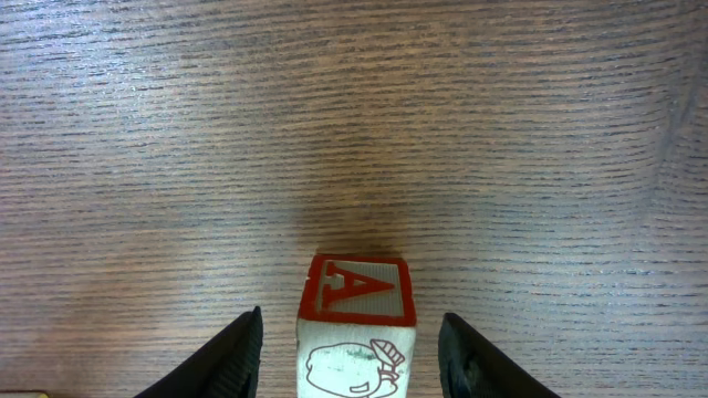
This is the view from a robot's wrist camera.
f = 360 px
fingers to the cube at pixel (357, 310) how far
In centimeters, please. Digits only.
1
